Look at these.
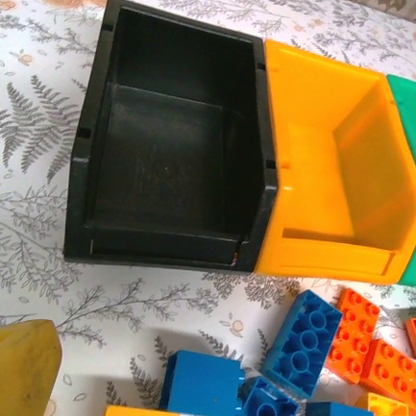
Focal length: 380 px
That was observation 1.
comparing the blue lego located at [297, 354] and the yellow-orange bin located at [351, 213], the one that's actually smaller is the blue lego.
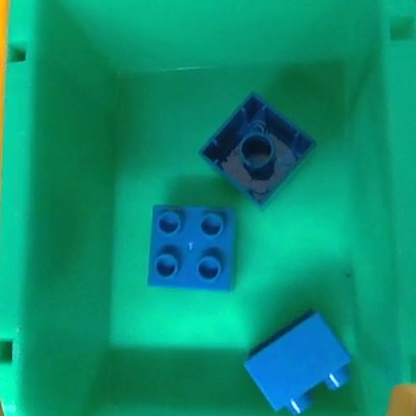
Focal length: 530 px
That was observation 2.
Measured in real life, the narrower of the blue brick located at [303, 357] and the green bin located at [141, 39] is the blue brick.
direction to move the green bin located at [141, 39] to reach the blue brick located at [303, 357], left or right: right
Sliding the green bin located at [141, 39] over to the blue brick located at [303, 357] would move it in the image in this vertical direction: down.
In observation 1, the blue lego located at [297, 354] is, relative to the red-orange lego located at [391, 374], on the left.
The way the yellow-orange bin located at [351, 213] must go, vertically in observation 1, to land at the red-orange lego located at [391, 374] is down.
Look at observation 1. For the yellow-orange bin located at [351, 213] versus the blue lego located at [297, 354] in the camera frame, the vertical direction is up.
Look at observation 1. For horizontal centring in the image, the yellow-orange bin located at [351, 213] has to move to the left.
